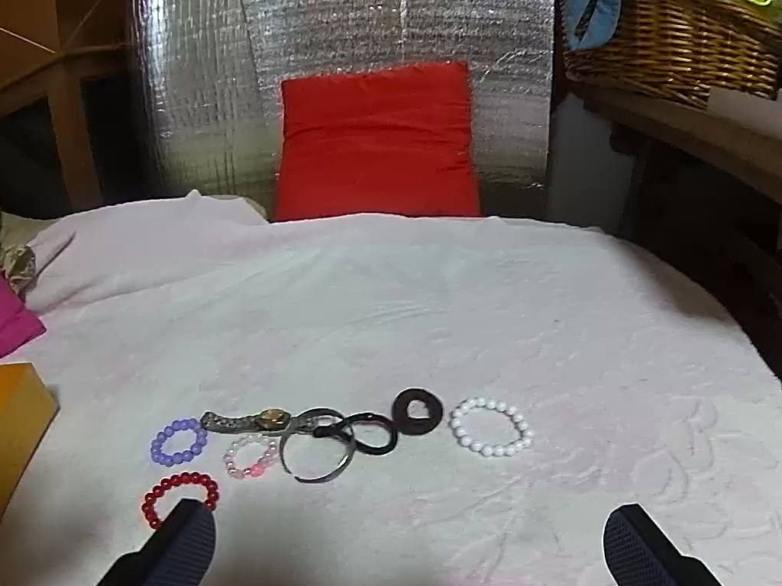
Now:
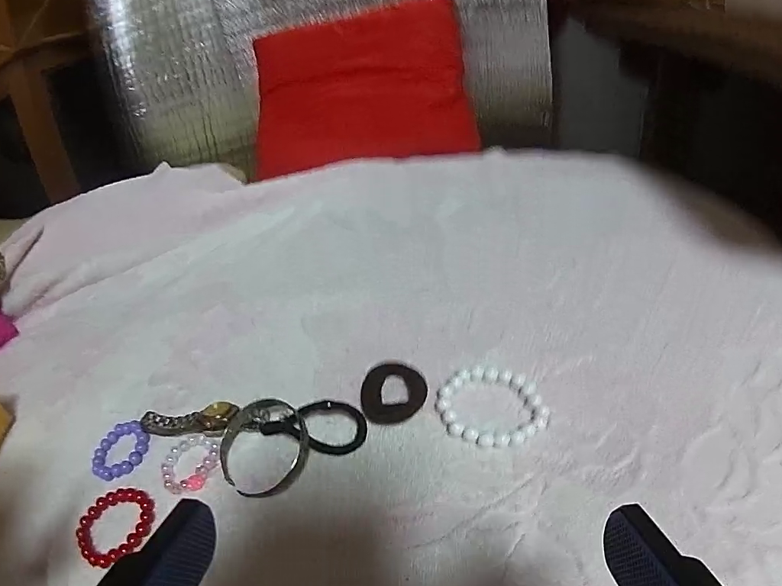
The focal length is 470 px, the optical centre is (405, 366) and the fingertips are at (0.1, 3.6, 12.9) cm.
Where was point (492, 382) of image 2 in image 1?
[491, 409]
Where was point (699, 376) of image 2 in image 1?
[649, 414]
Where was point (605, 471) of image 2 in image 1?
[574, 477]
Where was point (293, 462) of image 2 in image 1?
[343, 458]
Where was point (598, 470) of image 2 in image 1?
[568, 476]
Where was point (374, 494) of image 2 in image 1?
[405, 484]
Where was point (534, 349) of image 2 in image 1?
[524, 387]
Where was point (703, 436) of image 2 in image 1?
[649, 456]
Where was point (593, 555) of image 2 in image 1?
[566, 533]
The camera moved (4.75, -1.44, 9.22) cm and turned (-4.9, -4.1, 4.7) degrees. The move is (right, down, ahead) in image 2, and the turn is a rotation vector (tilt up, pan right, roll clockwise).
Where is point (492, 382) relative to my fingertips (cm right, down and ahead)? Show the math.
In image 1: (491, 409)
Lens distortion: small
With the camera's turn undone = (491, 409) rotated by (4.9, 4.1, -4.7) degrees = (528, 360)
Shift in x = 528 − 492 = 36 px
Pixels from centre = 528 − 405 = 123 px
Depth = (focal length × move right − pixels from centre × move ahead) / shift = (470 × 4.75 − 123 × 9.22) / 36 = (2232.5 − 1134.06) / 36 = 1098.44 / 36 = 30.5 cm
Right of the camera = (x − centre x) × depth / focal length = (492 − 405) × 30.5 / 470 = 5.6 cm
Down from the camera = (y − centre y) × depth / focal length = (382 − 366) × 30.5 / 470 = 1.0 cm
Offset = (right, down, depth) − fingertips = (5.6, 1.0, 30.5) − (0.1, 3.6, 12.9) = (5.5, -2.6, 17.6) cm
Would the fingertips close on that exact spot? no
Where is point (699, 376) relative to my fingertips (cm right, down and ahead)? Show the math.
In image 1: (649, 414)
Lens distortion: too large to triangulate
Estimated depth ≈ 28.2 cm
Right of the camera ≈ 20.5 cm
Down from the camera ≈ 0.7 cm
Offset = (right, down, depth) − fingertips = (20.5, 0.7, 28.2) − (0.1, 3.6, 12.9) = (20.4, -2.9, 15.3) cm
Would the fingertips close on that exact spot? no
